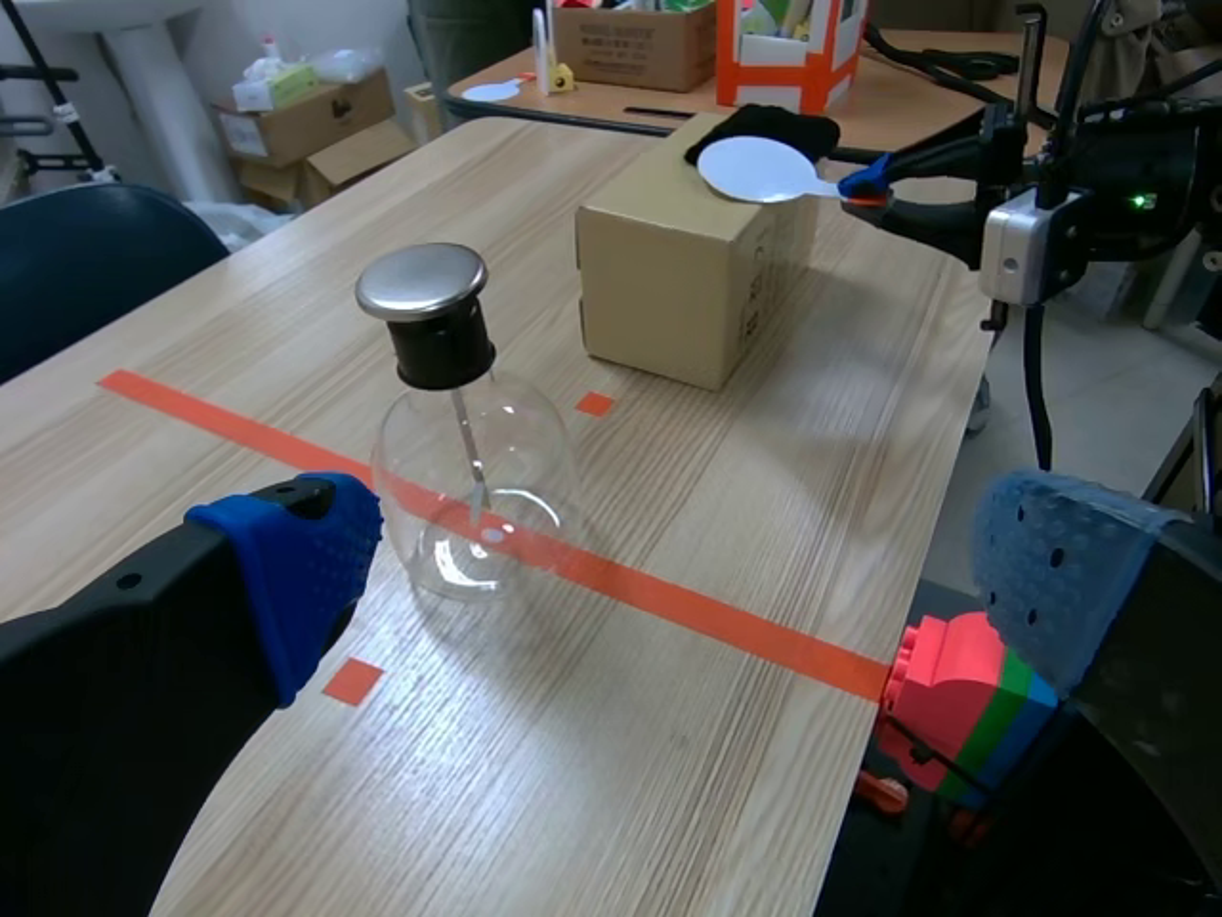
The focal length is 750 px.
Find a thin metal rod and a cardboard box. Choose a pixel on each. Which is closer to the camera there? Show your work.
Thin metal rod: pixel (455, 396), depth: about 30.0 cm
Cardboard box: pixel (690, 268), depth: about 41.9 cm
Comparison: 30.0 < 41.9
Answer: thin metal rod
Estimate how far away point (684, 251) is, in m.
0.413
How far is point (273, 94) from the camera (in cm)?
197.2
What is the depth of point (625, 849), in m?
0.276
